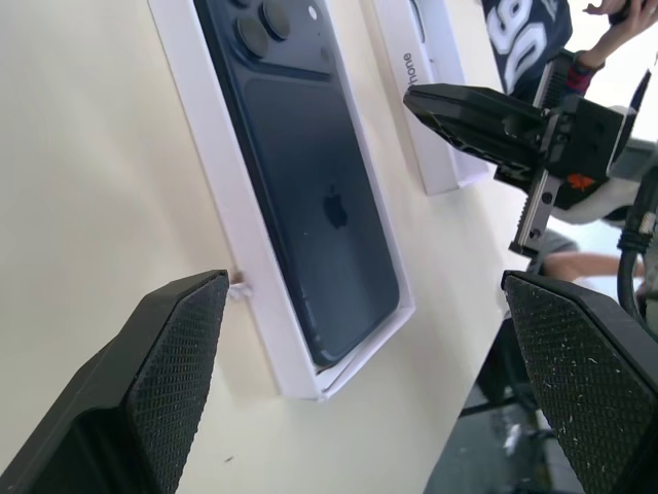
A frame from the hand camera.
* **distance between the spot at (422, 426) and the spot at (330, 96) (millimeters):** 210
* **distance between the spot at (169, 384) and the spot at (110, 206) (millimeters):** 85
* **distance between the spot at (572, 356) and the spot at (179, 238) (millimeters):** 127
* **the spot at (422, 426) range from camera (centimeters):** 26
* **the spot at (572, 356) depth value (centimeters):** 7
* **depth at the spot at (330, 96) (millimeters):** 203
